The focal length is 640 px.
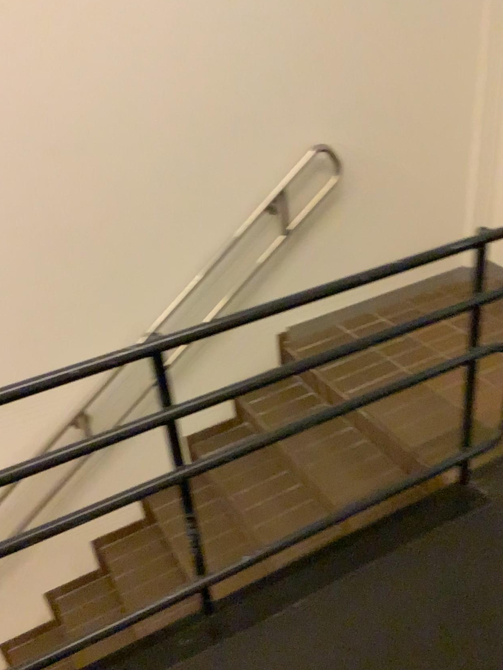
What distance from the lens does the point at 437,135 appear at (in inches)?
118

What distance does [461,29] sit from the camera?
2826 millimetres

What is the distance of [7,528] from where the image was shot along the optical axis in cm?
264

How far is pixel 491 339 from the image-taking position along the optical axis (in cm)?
290

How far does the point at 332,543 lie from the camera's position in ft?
6.32

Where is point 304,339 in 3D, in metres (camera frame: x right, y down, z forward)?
(0.25, 0.02, 3.01)

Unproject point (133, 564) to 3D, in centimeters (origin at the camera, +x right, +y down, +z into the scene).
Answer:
(-55, 106, 294)

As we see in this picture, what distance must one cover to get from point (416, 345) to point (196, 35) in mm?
1536

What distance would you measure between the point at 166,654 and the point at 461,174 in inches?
101

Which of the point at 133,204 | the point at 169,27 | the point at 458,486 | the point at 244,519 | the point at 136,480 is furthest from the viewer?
the point at 136,480

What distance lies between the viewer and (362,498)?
6.34ft

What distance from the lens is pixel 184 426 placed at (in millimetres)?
3000

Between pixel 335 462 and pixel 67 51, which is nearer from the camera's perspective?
pixel 67 51

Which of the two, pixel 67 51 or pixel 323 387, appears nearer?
pixel 67 51

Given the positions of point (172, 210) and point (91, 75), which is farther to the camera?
point (172, 210)

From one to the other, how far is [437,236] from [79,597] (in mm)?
2487

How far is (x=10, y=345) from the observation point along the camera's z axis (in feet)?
8.11

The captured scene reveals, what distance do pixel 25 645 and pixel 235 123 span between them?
8.43 ft

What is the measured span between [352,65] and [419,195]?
0.74m

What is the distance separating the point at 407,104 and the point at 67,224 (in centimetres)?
159

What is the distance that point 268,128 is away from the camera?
8.57ft

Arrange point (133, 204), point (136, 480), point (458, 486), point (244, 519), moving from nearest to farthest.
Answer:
point (458, 486) → point (133, 204) → point (244, 519) → point (136, 480)

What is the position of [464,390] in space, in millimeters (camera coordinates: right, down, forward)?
(761, 198, 2263)
